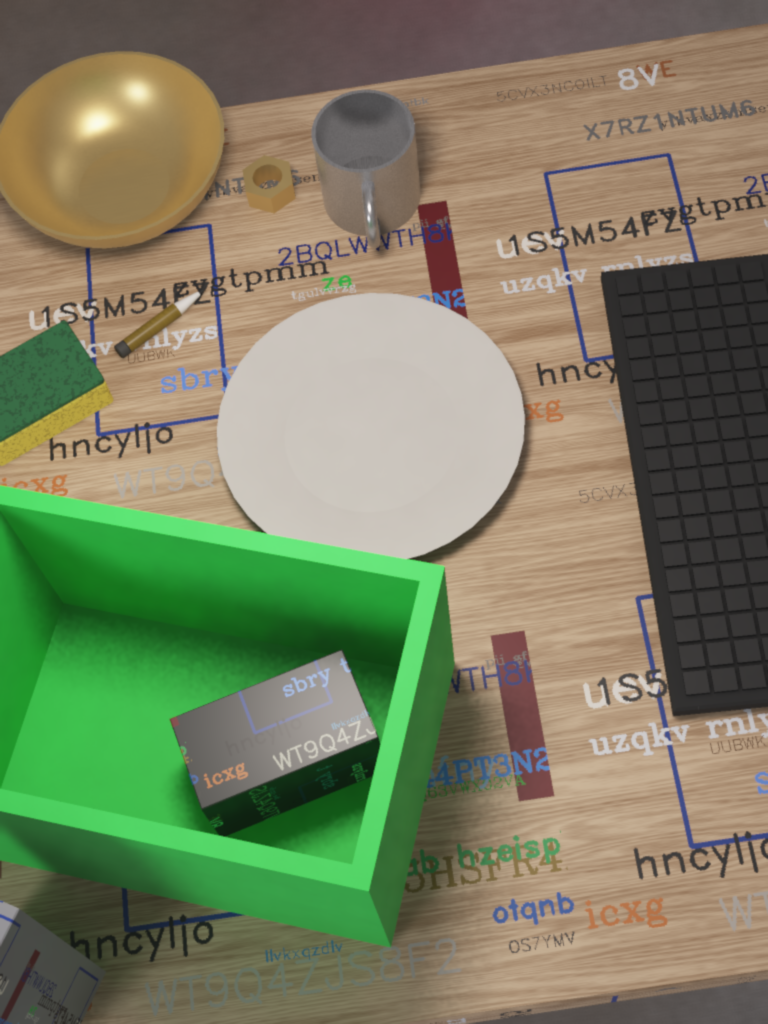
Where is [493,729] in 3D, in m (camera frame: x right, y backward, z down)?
(0.075, -1.090, 0.149)

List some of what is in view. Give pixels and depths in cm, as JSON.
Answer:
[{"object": "mug", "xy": [367, 144], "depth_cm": 129.0}, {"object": "bowl", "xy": [110, 149], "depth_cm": 132.7}]

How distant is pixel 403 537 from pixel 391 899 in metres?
0.27

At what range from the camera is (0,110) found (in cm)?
217.7

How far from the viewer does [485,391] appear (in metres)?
1.19

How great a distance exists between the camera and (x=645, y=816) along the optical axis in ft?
3.46

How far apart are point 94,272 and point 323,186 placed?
7.81 inches

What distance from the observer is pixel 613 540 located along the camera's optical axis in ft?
3.75

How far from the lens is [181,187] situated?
1302 millimetres

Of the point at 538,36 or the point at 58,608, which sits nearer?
the point at 58,608

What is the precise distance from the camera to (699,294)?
1.21 m

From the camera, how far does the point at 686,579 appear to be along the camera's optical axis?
43.62 inches

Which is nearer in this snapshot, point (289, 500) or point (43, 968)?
point (43, 968)

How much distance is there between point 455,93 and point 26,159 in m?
0.36

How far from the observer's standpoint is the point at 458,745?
1087mm

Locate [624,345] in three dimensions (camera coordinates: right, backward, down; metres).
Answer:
(0.181, -1.196, -0.125)

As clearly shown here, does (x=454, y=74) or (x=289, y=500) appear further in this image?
(x=454, y=74)

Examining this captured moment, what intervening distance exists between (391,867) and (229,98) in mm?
1441
